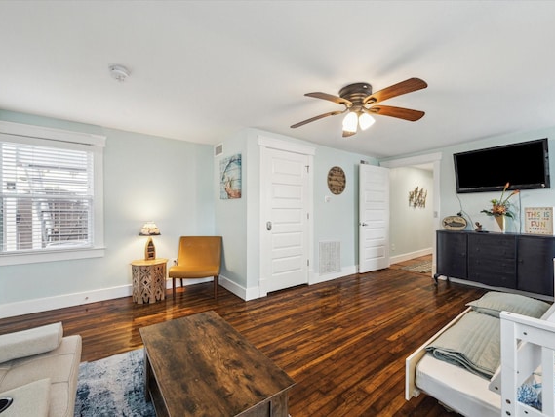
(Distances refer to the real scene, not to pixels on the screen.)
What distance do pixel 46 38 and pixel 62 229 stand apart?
92.8 inches

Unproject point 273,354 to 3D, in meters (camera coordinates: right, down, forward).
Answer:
(-0.04, 1.24, 2.13)

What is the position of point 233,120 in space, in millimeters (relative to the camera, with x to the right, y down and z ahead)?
(-553, -1099, 3097)

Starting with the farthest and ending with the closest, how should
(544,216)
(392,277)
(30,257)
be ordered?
(392,277), (544,216), (30,257)

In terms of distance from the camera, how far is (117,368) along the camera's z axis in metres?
1.88

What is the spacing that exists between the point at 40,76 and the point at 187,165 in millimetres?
2051

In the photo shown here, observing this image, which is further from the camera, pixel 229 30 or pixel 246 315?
pixel 246 315

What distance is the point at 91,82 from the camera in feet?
7.02

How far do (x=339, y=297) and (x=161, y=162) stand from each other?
329 centimetres

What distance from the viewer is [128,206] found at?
350 centimetres

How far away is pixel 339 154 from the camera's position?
15.2 feet

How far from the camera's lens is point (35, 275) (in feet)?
9.51

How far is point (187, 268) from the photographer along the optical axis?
3.45 m

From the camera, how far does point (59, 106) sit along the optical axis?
2.65 metres

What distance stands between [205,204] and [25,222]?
2.19 m

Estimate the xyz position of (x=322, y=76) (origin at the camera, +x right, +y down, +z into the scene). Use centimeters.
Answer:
(37, -109, 207)

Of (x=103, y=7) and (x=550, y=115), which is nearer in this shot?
(x=103, y=7)

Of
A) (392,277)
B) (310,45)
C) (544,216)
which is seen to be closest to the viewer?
(310,45)

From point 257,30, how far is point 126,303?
3.42 metres

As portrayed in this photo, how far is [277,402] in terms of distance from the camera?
3.76 feet

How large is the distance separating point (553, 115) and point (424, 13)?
2.93 m

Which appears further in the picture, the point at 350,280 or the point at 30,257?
the point at 350,280

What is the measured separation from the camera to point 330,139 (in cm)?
395
